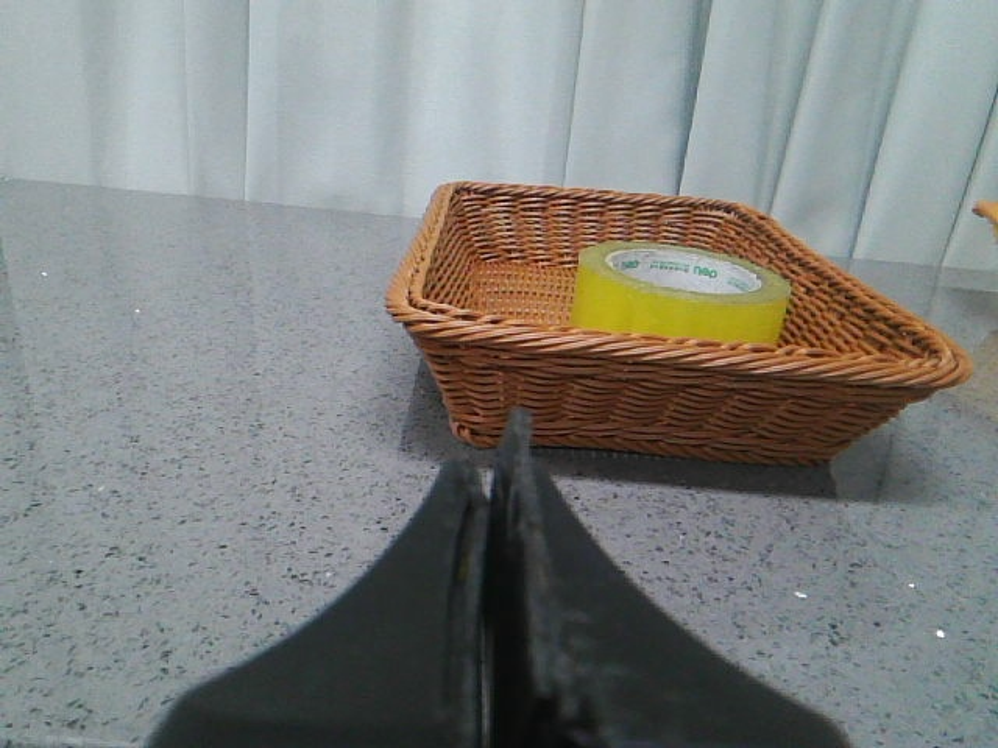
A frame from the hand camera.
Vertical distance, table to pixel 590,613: 11.9 cm
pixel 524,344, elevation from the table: 6.4 cm
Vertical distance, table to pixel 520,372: 4.8 cm
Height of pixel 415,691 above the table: 12.2 cm
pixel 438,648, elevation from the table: 12.0 cm
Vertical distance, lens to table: 16.6 cm
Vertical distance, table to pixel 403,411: 0.0 cm
